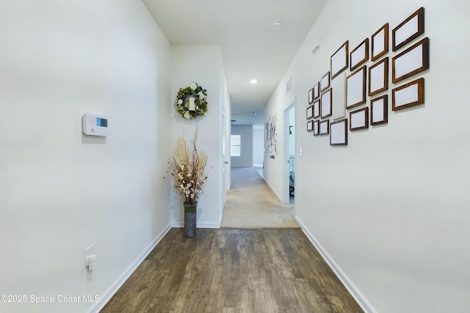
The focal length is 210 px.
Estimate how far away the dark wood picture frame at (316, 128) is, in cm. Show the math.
Edge pixels: (316, 120), (316, 135)
Actual span ≈ 18.6 cm
Span in the image = 135 − 120 = 15 px
Distance = focal length × actual span / span in the image = 210 × 18.6 / 15 = 260.4 cm
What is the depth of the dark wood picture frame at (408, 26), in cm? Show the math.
Edge pixels: (423, 7), (393, 51)
Actual span ≈ 28.7 cm
Span in the image = √((423 − 393)² + (51 − 7)²) = 53 px
Distance = focal length × actual span / span in the image = 210 × 28.7 / 53 = 113.7 cm
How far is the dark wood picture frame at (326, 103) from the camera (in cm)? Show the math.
Edge pixels: (326, 90), (326, 117)
Actual span ≈ 28.9 cm
Span in the image = 117 − 90 = 27 px
Distance = focal length × actual span / span in the image = 210 × 28.9 / 27 = 224.8 cm
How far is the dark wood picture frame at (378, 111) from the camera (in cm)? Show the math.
Edge pixels: (379, 96), (379, 124)
Actual span ≈ 18.4 cm
Span in the image = 124 − 96 = 28 px
Distance = focal length × actual span / span in the image = 210 × 18.4 / 28 = 138.0 cm
